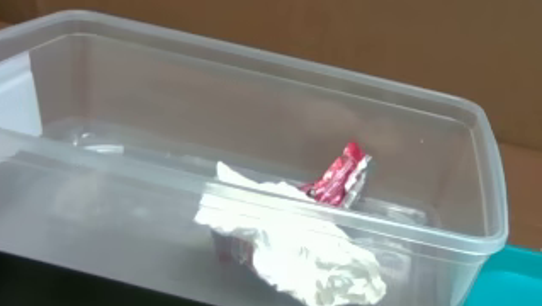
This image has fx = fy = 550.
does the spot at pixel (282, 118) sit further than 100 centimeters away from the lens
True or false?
False.
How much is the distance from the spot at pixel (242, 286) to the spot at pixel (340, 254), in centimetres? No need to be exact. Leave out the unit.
6
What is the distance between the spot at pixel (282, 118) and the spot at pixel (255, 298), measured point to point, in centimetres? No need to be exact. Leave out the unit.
16
